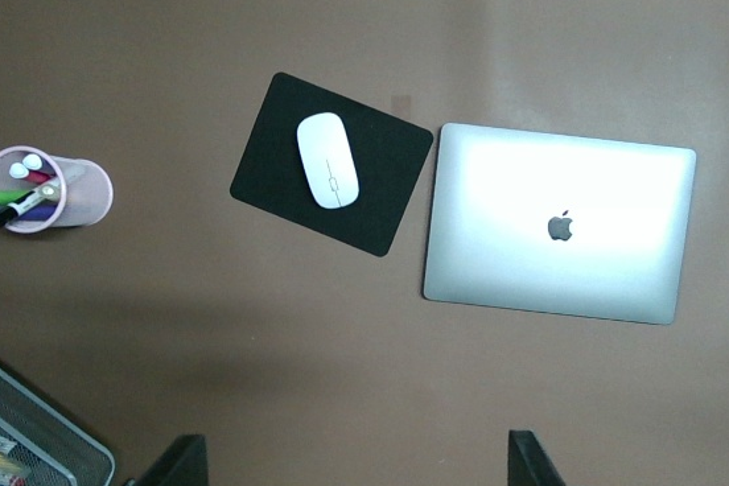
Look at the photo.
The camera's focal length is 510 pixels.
**Question:** Going by the picture, should the laptop be shifted left or right to make it less off-centre?
**Answer:** Left

**Question:** To push the laptop aside, should the gripper travel along the right or left part of the frame?
**Answer:** Right

